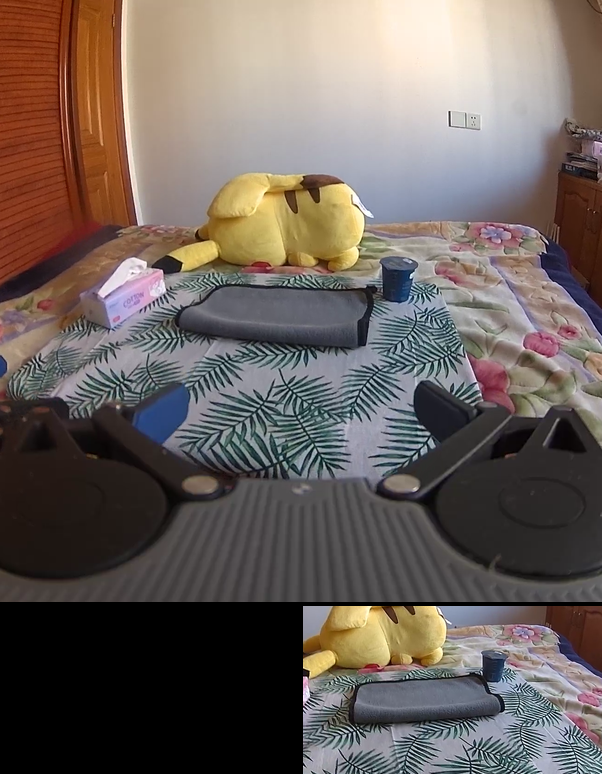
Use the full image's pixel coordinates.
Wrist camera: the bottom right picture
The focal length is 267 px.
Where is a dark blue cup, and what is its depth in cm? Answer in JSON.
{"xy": [493, 664], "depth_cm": 61.1}
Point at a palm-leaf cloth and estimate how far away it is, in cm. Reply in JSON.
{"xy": [410, 762], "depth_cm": 38.0}
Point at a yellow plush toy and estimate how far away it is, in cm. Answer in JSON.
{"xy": [378, 634], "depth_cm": 71.9}
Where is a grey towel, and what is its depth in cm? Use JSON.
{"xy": [423, 701], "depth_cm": 52.0}
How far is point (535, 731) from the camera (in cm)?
45.2
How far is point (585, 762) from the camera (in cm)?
37.2
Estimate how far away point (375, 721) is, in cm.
46.2
